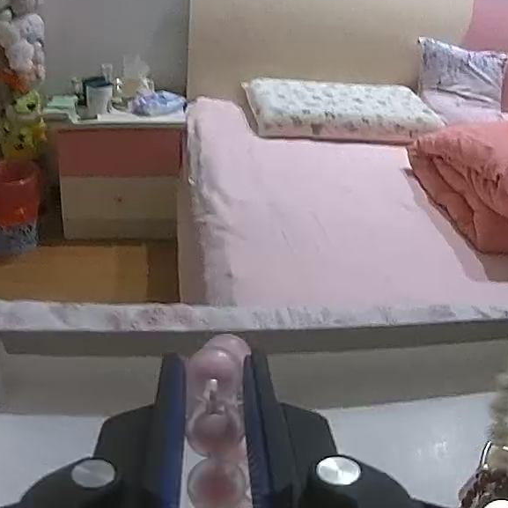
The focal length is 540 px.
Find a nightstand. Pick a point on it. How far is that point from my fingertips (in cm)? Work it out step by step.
Where the fingertips would meet: at (214, 378), depth ≈ 13.1 cm
Nightstand: at (121, 161), depth ≈ 183.2 cm
Ahead = object depth - fingertip depth = 183.2 - 13.1 = 170.1 cm
Right of the fingertips ≈ -32.2 cm
Down from the fingertips ≈ -29.5 cm
Straight-line distance = √(ahead² + right² + down²) = √(170.1² + (-32.2)² + (-29.5)²) = 175.6 cm
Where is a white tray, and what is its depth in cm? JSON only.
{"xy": [415, 395], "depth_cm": 26.2}
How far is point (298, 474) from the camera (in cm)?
8.0
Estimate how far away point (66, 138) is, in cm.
179.3
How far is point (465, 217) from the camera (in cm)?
117.6
